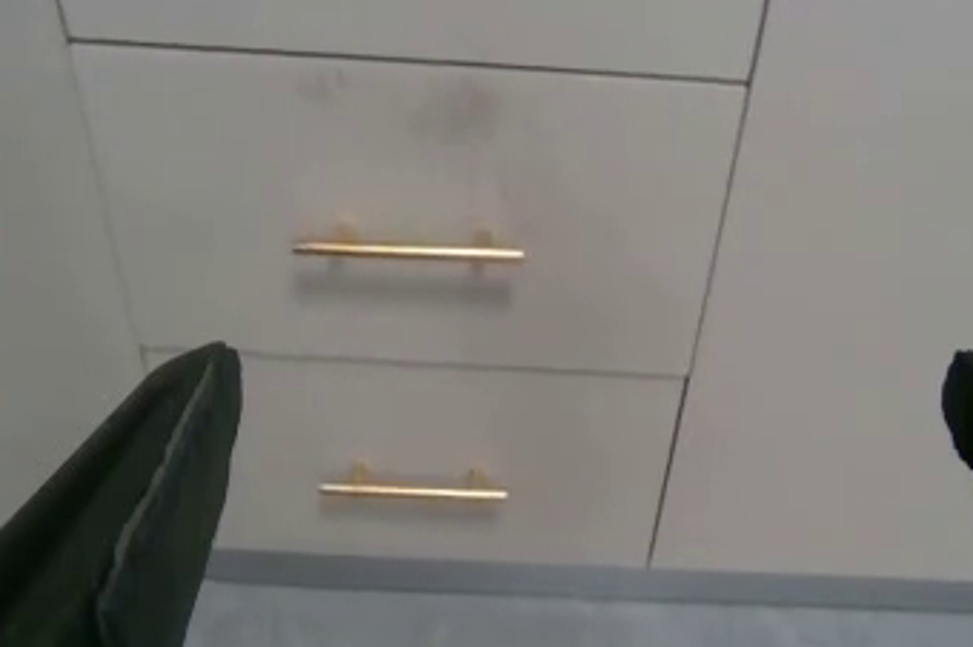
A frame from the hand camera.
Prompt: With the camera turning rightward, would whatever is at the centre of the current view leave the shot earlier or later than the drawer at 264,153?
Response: later

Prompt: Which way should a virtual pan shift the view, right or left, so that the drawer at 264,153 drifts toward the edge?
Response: right

